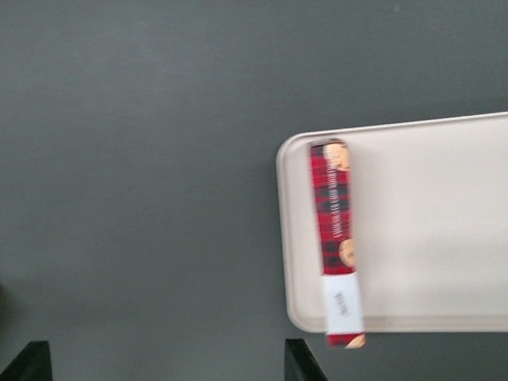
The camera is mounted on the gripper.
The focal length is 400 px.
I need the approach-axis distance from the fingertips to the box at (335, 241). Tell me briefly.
Roughly 27.0 centimetres.

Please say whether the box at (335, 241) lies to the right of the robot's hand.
yes

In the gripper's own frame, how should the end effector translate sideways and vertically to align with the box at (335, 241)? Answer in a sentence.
You'd move 16.7 centimetres to the right and 2.5 centimetres down.

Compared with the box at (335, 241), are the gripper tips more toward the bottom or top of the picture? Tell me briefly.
The gripper tips are nearer the bottom of the picture than the box at (335, 241).

